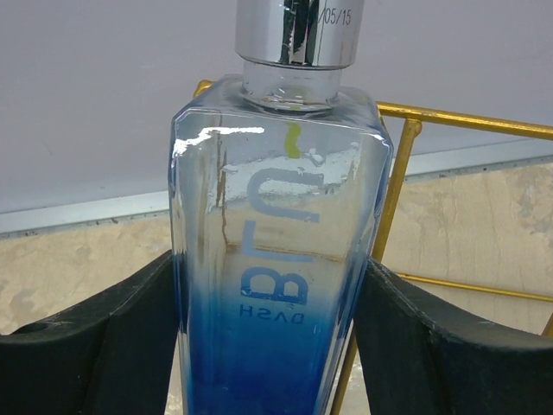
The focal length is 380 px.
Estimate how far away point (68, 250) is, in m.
0.344
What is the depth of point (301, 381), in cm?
11.6
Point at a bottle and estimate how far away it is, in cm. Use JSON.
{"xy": [282, 144], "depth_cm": 9.0}
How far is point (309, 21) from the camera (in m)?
0.087
